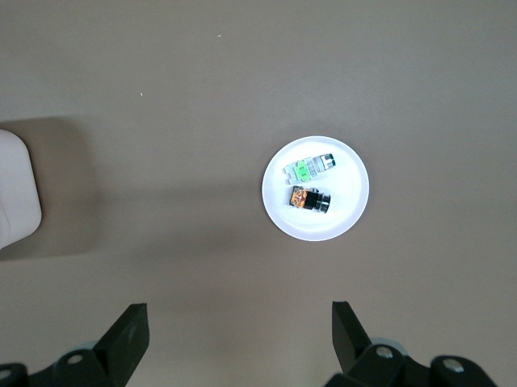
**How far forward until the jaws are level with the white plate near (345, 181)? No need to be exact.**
It's 40 cm.

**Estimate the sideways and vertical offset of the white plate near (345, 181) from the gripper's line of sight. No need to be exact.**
Correction is 17 cm to the right and 4 cm up.

